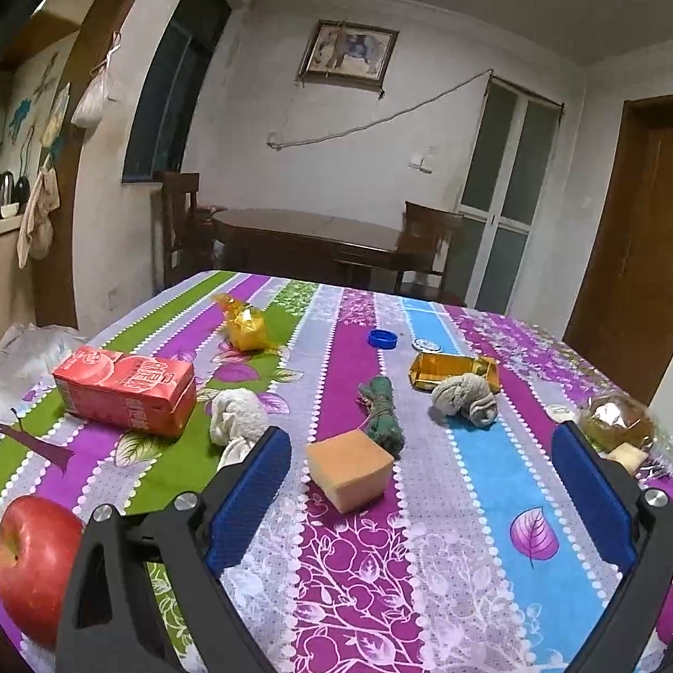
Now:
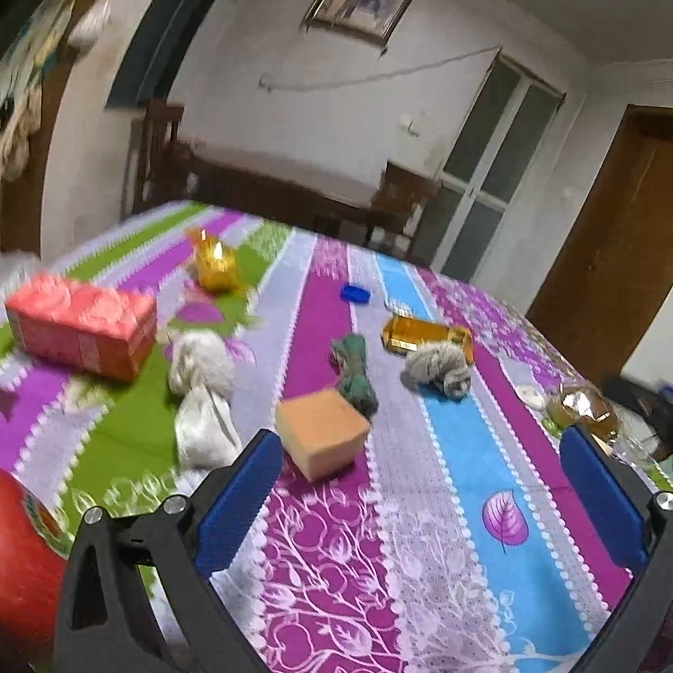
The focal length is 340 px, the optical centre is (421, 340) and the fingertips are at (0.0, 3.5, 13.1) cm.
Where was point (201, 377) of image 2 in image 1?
[238, 428]
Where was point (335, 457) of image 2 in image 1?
[363, 488]
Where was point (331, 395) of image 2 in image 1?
[358, 434]
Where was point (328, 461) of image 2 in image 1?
[356, 493]
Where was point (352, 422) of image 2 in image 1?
[377, 456]
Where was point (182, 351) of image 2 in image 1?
[219, 406]
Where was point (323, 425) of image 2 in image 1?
[350, 461]
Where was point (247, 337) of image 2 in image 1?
[280, 390]
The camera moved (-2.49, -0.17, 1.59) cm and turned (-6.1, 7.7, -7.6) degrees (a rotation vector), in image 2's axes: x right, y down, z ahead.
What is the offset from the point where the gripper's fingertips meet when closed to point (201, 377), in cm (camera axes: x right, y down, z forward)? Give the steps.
Match in image 1: (238, 428)
Lens distortion: too large to triangulate
Depth ~ 17.1 cm
Right of the camera ~ -13.1 cm
Down from the camera ~ 2.2 cm
Offset = (right, down, depth) - fingertips = (-13.1, 2.2, 17.1) - (0.0, 3.5, 13.1) = (-13.1, -1.3, 4.0) cm
Between the fingers? no
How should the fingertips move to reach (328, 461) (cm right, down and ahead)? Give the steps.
Match in image 1: (356, 493)
Lens distortion: large, but it mostly cancels out here
With the camera's turn undone = (356, 493) rotated by (6.1, -7.7, 7.6) degrees = (293, 444)
Disparity in x = 293 - 328 = -35 px
Pixels from centre = 293 - 421 = -128 px
Depth = (focal length * move right - pixels from centre * move ahead) / disparity = (340 * (-2.49) - (-128) * 1.59) / (-35) = (-846.6 - (-203.52)) / (-35) = -643.08 / (-35) = 18.4 cm
Right of the camera ~ -5.4 cm
Down from the camera ~ 7.1 cm
Offset = (right, down, depth) - fingertips = (-5.4, 7.1, 18.4) - (0.0, 3.5, 13.1) = (-5.4, 3.6, 5.3) cm
Between the fingers? no
